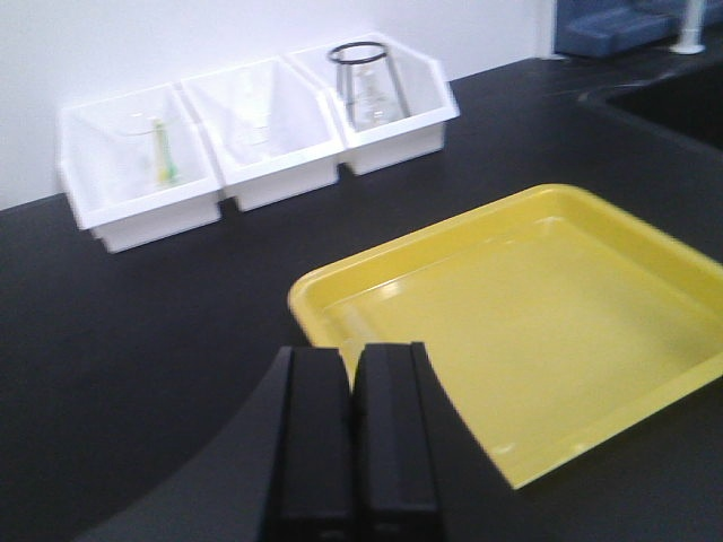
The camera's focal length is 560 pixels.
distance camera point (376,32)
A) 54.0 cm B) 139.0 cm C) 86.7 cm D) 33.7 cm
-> C)
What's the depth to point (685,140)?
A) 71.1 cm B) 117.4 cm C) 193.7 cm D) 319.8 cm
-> A)
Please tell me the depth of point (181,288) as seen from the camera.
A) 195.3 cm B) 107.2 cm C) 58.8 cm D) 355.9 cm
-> C)
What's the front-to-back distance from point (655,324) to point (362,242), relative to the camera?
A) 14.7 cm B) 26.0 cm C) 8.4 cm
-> A)
